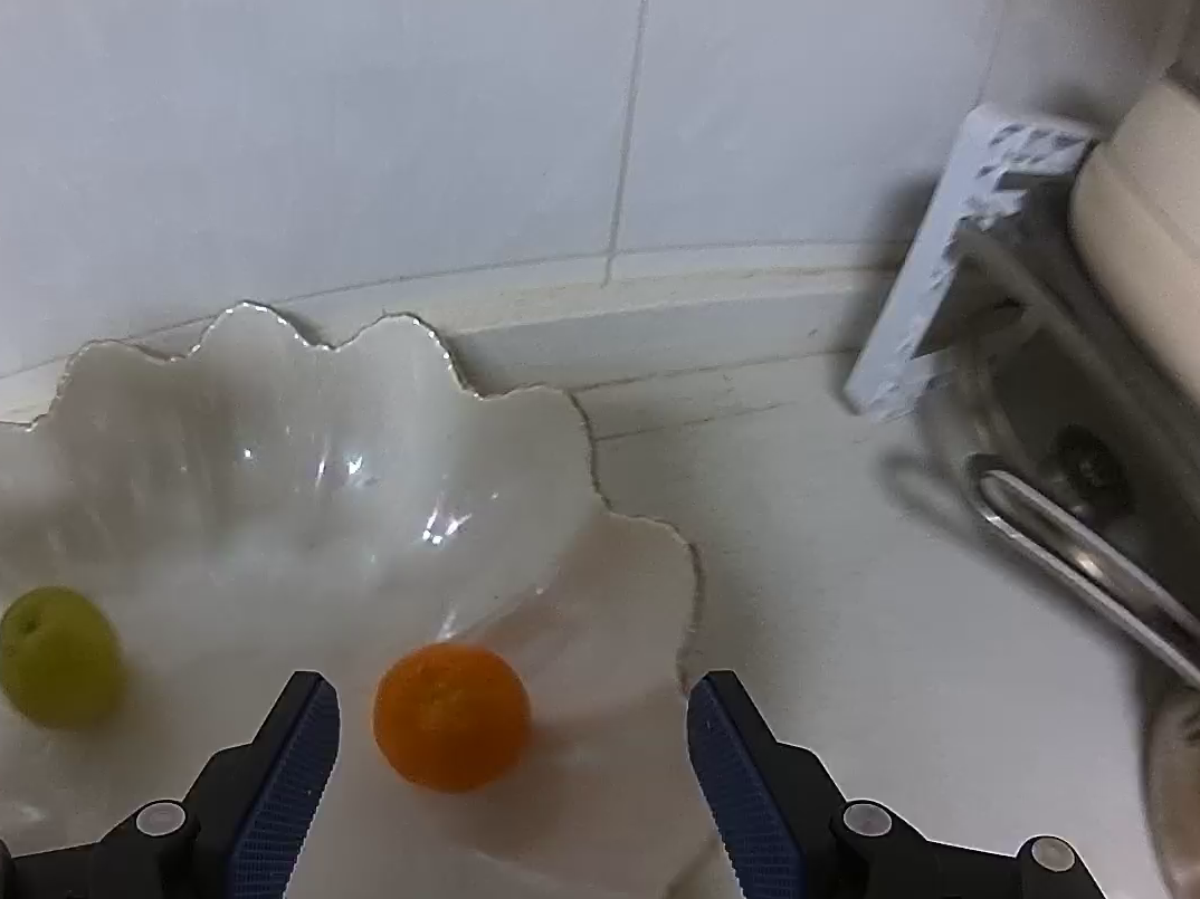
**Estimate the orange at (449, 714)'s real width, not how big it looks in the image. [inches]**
roughly 1.8 inches

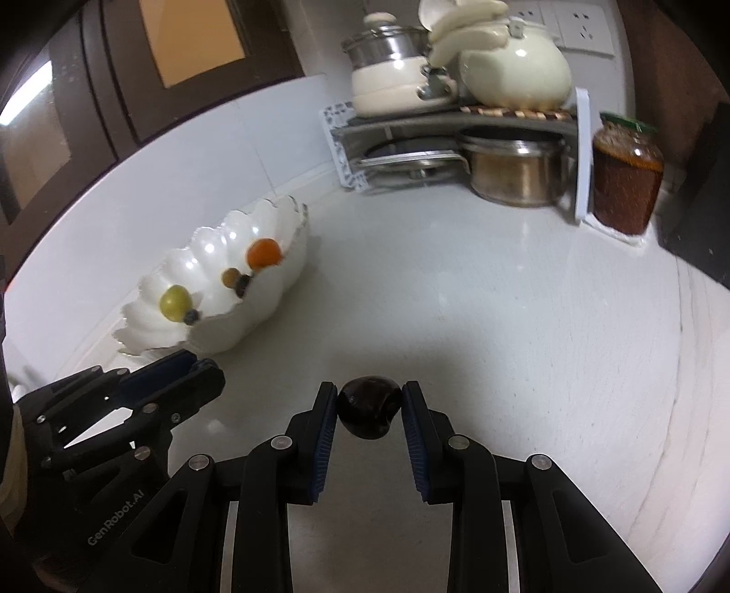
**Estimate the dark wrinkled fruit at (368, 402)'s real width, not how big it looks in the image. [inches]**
roughly 1.0 inches

